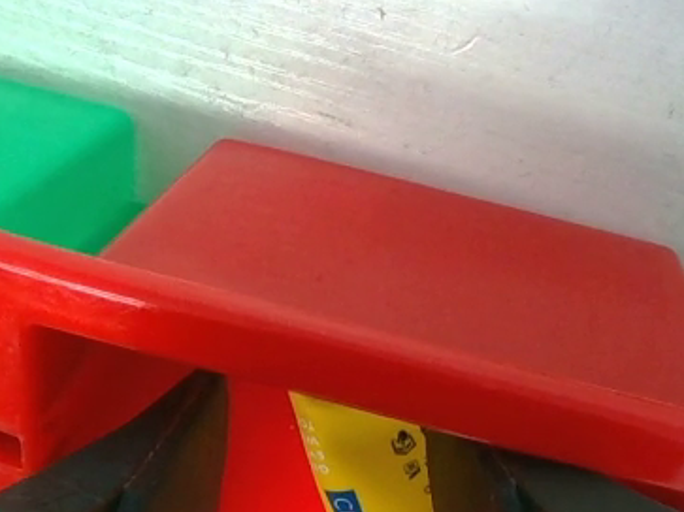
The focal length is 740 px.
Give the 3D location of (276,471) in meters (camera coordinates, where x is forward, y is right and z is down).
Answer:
(0.206, -0.019, 0.061)

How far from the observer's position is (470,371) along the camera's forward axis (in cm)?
9.2

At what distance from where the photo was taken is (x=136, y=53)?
0.529 feet

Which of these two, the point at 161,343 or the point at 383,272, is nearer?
the point at 161,343

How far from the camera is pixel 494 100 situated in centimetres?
15.1

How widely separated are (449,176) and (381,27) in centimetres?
3.4

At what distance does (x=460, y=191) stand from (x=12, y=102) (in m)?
0.095

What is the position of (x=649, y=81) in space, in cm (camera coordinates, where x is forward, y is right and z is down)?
(14.3, 5.9, -3.3)

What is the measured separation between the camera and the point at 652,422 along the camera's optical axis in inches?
3.54

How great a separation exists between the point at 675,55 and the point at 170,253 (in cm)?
9.9

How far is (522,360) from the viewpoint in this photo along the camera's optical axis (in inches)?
4.15

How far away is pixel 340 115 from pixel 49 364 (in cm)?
8.0

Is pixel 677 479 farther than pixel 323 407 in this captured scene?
No

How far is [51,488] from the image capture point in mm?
84

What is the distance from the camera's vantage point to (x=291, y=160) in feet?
0.523

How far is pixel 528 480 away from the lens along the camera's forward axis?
0.087 meters

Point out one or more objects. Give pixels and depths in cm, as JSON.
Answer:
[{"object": "red bin", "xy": [398, 270], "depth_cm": 12.4}]

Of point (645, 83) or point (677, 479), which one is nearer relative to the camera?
point (677, 479)
